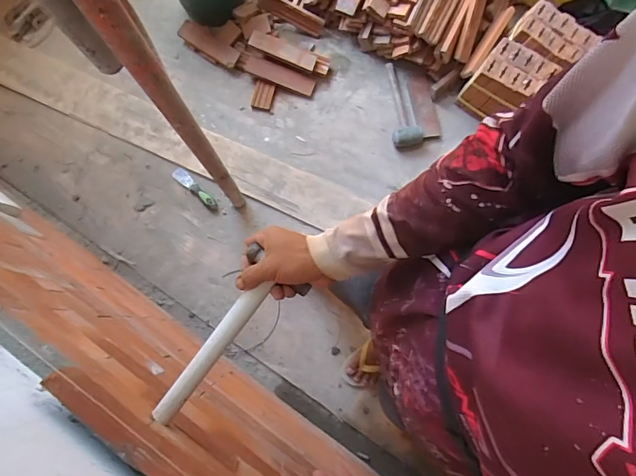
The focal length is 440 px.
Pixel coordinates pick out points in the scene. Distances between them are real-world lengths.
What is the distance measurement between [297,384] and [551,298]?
108.0 centimetres

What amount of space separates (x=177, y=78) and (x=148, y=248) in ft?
1.966

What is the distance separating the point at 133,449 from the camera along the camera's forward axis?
1.427ft

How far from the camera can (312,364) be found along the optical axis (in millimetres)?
1291

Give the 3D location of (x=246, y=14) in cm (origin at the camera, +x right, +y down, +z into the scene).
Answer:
(-24.2, -75.2, 144.9)

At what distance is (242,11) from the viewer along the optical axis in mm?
1442

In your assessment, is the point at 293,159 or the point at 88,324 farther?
the point at 293,159

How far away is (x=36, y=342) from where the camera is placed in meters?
0.507

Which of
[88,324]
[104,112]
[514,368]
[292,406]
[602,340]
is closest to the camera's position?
[602,340]

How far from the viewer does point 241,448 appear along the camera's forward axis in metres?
0.652

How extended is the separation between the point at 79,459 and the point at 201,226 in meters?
0.995

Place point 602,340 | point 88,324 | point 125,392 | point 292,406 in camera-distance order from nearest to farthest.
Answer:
point 602,340, point 125,392, point 88,324, point 292,406

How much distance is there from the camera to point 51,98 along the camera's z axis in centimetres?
138.4

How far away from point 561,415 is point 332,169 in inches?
47.07

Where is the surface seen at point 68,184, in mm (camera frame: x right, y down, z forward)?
(-796, -172, 1335)

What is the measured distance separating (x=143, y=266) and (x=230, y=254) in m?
0.271

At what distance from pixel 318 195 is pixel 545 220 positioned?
1.065 meters

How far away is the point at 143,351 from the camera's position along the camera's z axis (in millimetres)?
753

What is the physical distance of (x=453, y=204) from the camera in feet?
1.414

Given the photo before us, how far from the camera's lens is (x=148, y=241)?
1.332 metres

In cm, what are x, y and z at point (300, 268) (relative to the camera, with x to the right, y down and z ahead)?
(-2.0, 3.4, 49.4)

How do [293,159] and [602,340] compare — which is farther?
[293,159]

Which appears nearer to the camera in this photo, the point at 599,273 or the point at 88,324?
the point at 599,273
